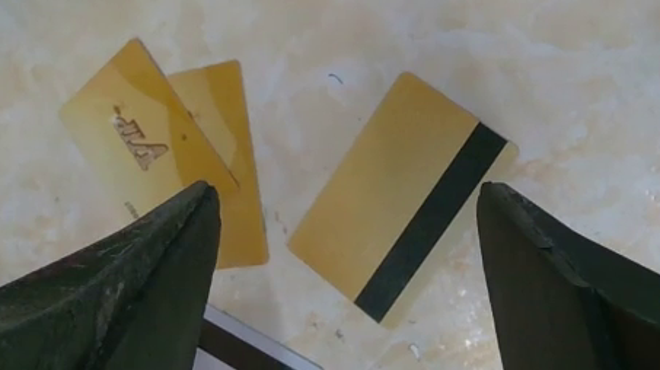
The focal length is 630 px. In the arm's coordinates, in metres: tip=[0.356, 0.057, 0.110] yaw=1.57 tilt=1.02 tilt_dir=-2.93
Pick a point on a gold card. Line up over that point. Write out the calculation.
Gold card: pixel (386, 219)
Spot straight below the gripper: (435, 188)
Offset right in the image ≈ -0.019 m
Offset up in the image ≈ -0.012 m
Image right, in the arm's axes = (cos(yaw), sin(yaw)) = (cos(1.57), sin(1.57)) = (0.001, 1.000)
Image up, in the arm's axes = (-sin(yaw), cos(yaw)) = (-1.000, 0.001)
Move = offset right · image right + offset up · image up = -0.019 · (0.001, 1.000) + (-0.012) · (-1.000, 0.001) = (0.012, -0.019) m
New position = tip + move = (0.356, 0.057) + (0.012, -0.019) = (0.368, 0.038) m
Distance to move = √(0.012² + (-0.019)²) = 0.022 m
Lined up before moving (within 0.02 m)? 0.022 ≥ 0.02, so no
